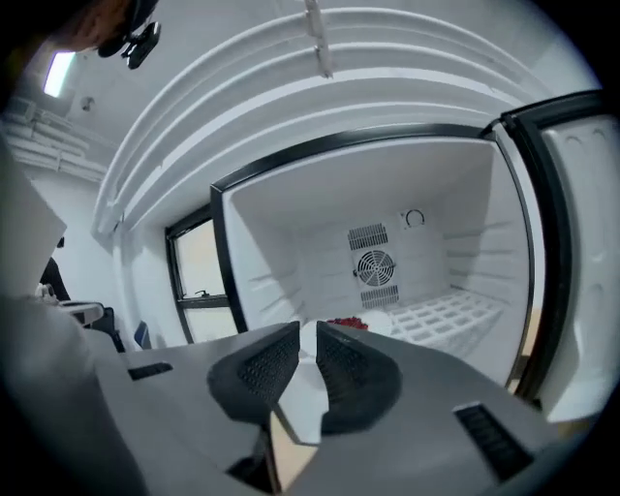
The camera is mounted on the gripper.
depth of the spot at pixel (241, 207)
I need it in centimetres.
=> 17.1 cm
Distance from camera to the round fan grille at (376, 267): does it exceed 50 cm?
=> nope
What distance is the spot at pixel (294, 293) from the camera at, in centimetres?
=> 28.6 cm
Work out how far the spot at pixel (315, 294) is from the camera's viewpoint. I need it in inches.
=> 13.5 in
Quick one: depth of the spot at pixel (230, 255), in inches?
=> 6.1 in
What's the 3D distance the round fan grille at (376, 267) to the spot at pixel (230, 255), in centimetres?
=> 28.8 cm
